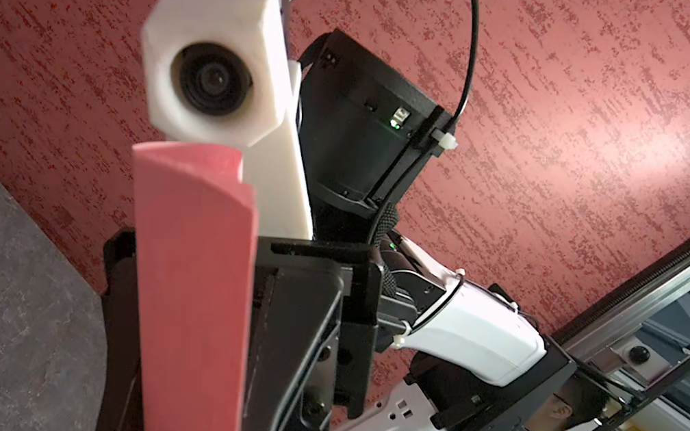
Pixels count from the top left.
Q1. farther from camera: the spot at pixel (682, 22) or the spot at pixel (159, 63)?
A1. The spot at pixel (682, 22).

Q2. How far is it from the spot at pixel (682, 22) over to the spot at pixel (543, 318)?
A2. 40.8 centimeters.

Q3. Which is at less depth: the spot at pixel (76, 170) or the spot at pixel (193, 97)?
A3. The spot at pixel (193, 97).

